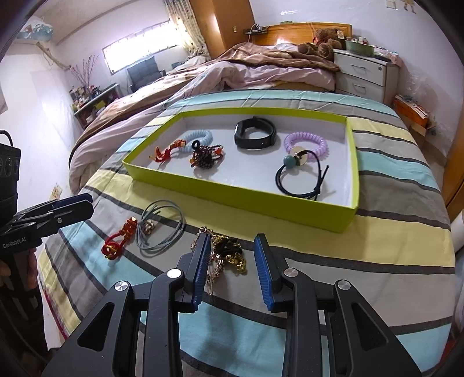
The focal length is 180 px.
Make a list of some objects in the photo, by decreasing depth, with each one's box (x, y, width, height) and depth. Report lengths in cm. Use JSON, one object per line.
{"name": "black chair", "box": [127, 57, 39, 36], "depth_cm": 193.8}
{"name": "light blue coil hair tie", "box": [179, 130, 34, 23], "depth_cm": 24.8}
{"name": "red braided bracelet", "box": [149, 139, 37, 23], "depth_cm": 23.6}
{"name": "black smart wristband", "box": [234, 117, 43, 33], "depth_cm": 23.2}
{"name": "purple coil hair tie", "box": [284, 132, 44, 25], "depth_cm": 20.2}
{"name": "dark beaded bracelet", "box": [190, 140, 34, 29], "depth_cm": 19.7}
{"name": "green shallow box", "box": [123, 107, 236, 126], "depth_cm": 18.4}
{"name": "black cord bracelet", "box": [275, 150, 54, 50], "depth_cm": 17.2}
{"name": "gray cord loop", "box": [135, 200, 51, 57], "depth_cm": 17.0}
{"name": "red braided bracelet", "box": [101, 217, 37, 43], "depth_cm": 15.0}
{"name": "gold chain bracelet", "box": [191, 227, 55, 67], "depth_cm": 13.1}

